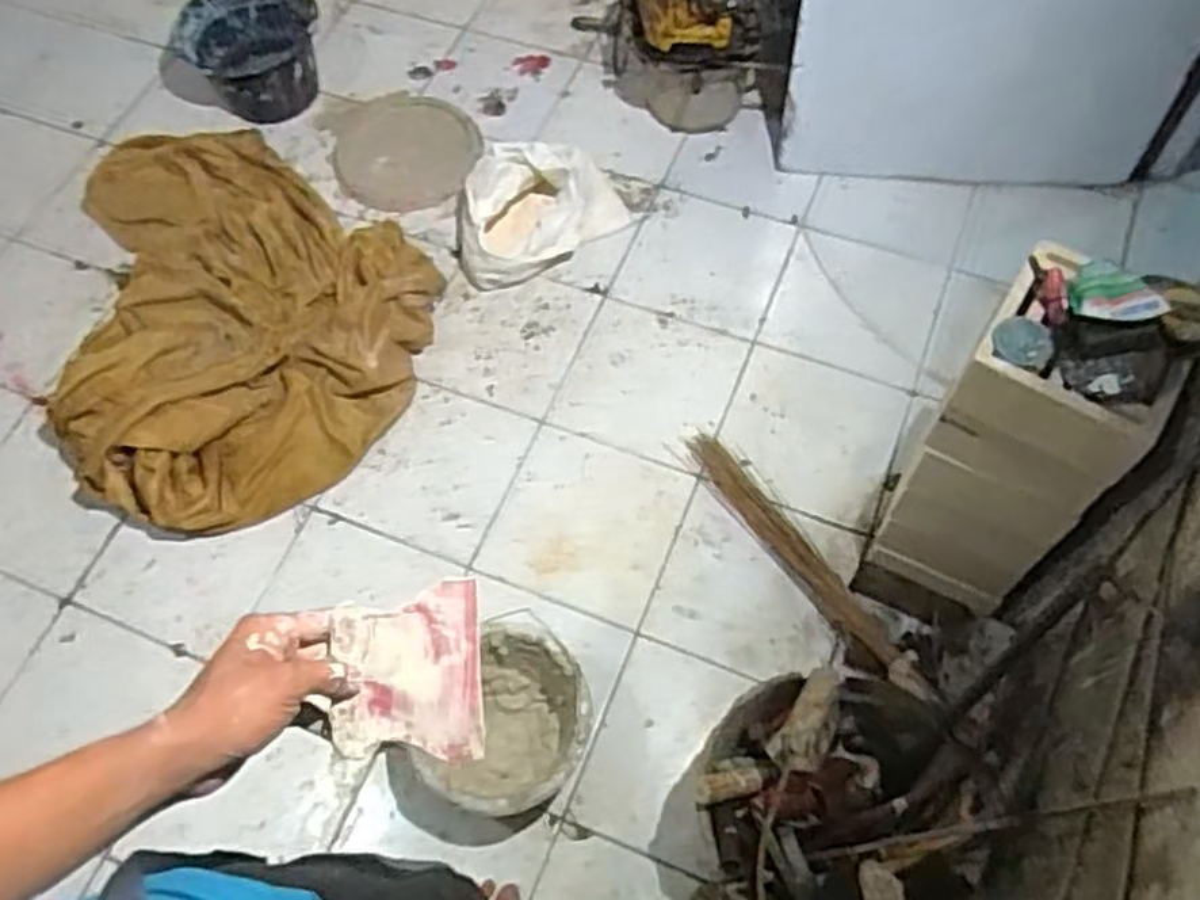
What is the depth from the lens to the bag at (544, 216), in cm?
184.5
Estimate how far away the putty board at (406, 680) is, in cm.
64.2
